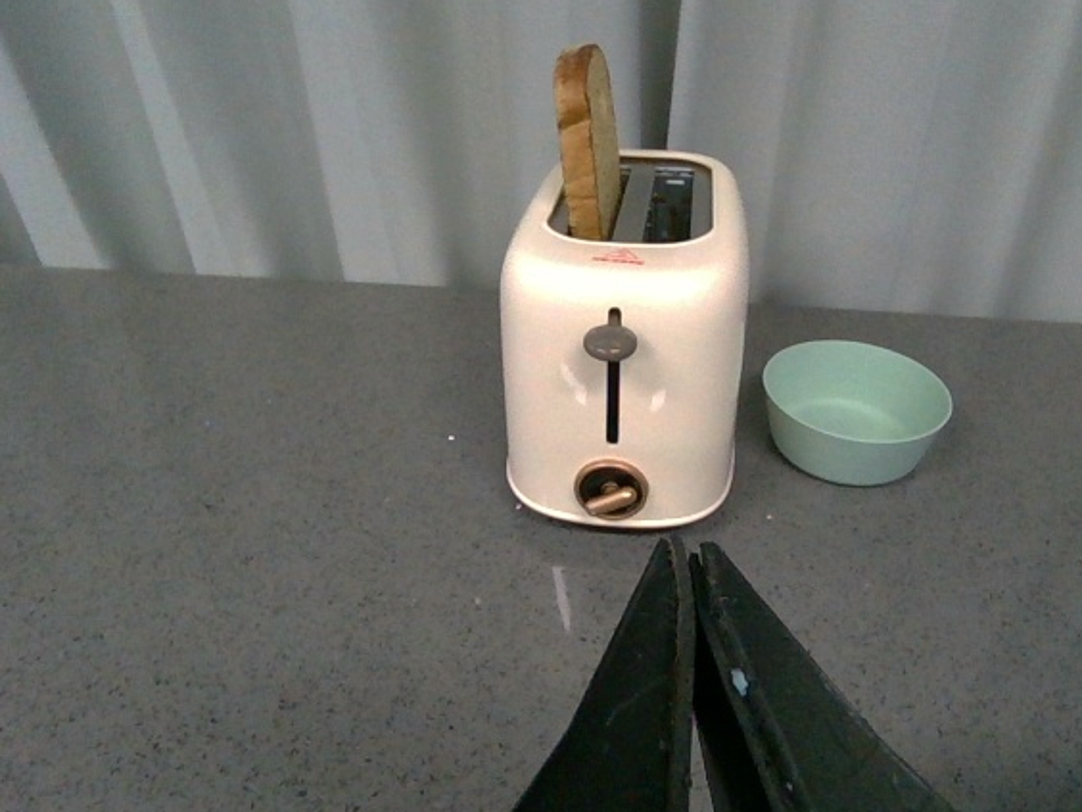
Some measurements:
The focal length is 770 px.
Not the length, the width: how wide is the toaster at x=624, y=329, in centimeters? Around 12.1 cm across.
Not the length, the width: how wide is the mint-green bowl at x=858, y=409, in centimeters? Around 11.4 cm across.
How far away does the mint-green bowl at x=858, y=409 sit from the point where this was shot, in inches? 21.4 in, roughly.
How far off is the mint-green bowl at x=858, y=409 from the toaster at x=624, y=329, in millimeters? About 265 mm.
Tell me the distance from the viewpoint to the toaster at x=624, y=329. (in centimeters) Depth: 34.3 cm.
